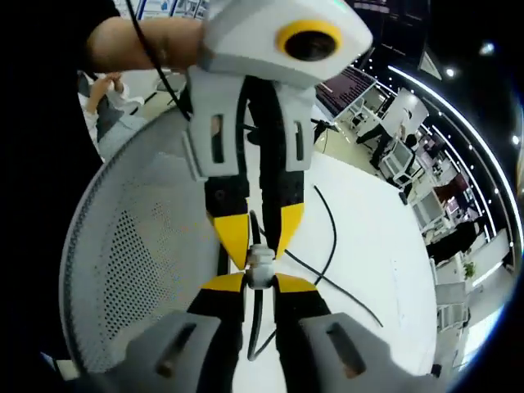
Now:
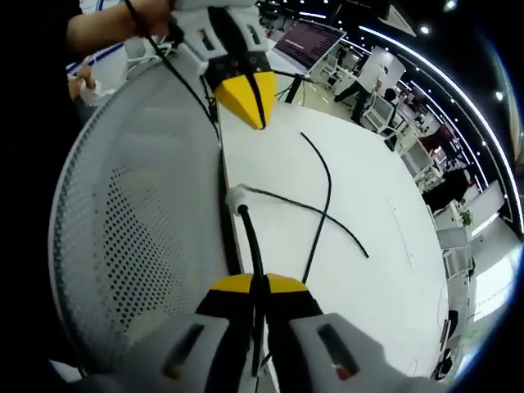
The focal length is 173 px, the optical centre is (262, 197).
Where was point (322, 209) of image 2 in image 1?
[320, 270]
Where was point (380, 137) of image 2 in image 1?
[395, 188]
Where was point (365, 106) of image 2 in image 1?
[385, 151]
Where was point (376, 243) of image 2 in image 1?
[368, 305]
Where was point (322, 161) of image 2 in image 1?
[331, 218]
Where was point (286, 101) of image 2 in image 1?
hidden
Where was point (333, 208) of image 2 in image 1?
[332, 269]
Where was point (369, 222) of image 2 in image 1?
[366, 283]
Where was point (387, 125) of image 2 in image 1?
[404, 172]
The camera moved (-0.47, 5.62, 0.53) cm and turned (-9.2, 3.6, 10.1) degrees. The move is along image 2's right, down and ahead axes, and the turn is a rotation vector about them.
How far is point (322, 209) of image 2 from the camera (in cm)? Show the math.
Match in image 1: (320, 270)
Lens distortion: too large to triangulate
Depth by eye ≈ 38.5 cm
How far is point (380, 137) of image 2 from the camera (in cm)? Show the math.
Match in image 1: (395, 188)
Lens distortion: too large to triangulate
Depth by eye ≈ 91.8 cm
